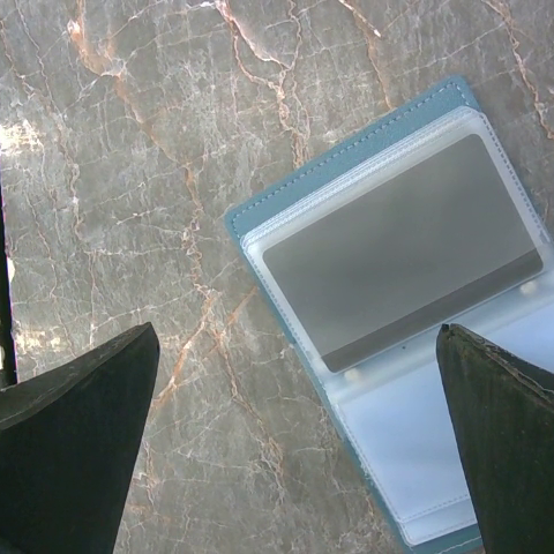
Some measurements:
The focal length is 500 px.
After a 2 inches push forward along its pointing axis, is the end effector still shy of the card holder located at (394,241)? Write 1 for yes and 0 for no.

0

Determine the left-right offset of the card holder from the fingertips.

My estimate is 1.3 inches to the right.

